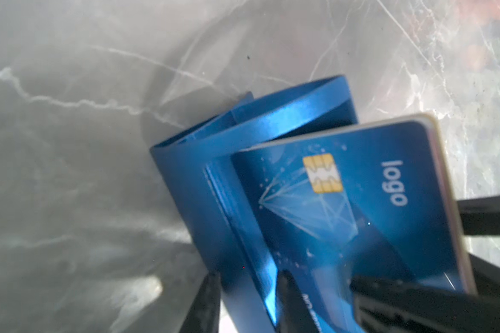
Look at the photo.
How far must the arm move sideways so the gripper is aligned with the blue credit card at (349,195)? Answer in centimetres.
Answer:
right: 2.7
